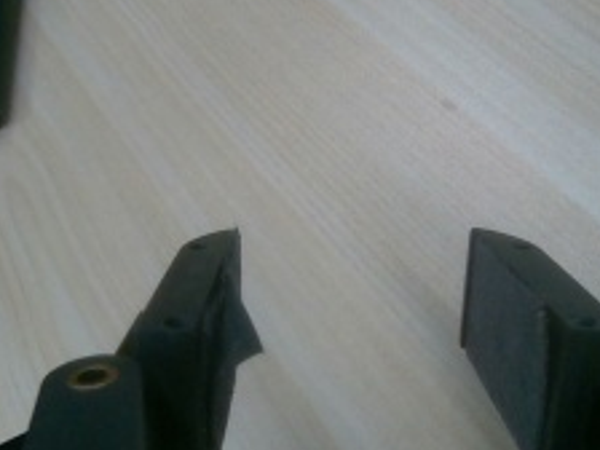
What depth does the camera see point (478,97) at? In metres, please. Around 0.155 metres.
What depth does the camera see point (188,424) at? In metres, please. Around 0.072 metres.
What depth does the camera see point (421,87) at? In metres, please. Around 0.162 metres.
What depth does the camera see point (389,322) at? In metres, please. Around 0.144 metres.
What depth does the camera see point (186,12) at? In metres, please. Around 0.207 metres.
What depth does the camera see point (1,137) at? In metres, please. Around 0.220 metres.
